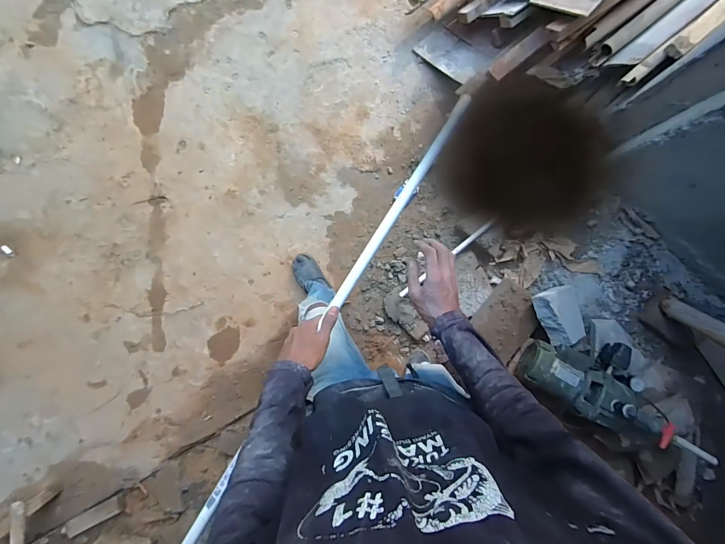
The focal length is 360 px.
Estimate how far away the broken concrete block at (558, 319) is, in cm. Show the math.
Edges: (551, 287), (569, 346)
Real size: about 22.9 cm
Apparent size = sqrt((569 - 551)^2 + (346 - 287)^2) = 62 px
Depth = focal length * real size / apparent size = 360 * 22.9 / 62 = 133.0 cm
